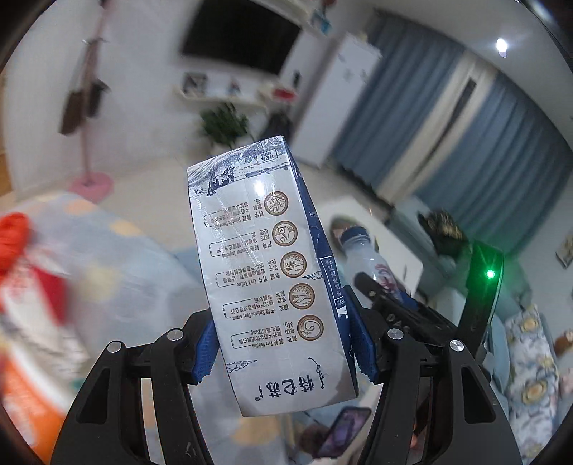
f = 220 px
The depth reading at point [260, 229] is 102 mm.
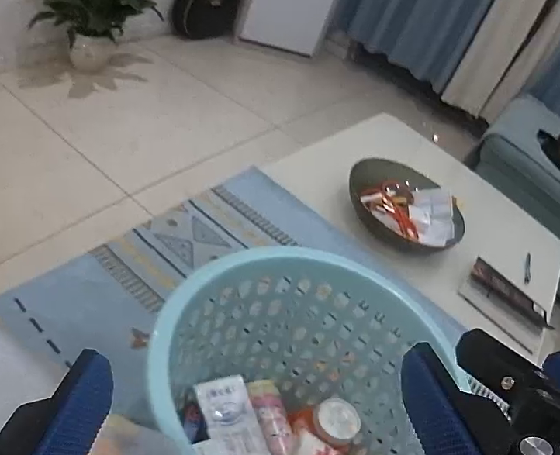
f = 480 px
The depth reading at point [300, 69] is 2510 mm.
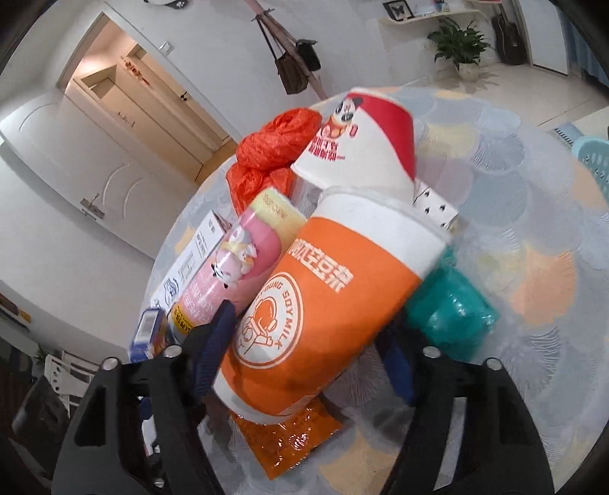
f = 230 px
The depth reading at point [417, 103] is 188 mm.
